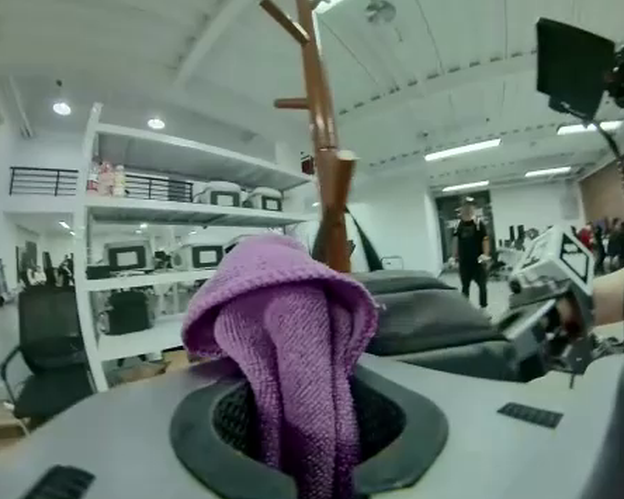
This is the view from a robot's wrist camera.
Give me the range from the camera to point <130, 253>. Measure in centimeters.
105.1 cm
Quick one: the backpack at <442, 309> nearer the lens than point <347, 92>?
yes
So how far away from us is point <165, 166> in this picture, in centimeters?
138.2 cm
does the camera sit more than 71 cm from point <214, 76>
yes
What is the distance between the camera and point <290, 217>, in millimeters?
1802 mm
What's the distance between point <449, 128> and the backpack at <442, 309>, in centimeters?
387.7 cm
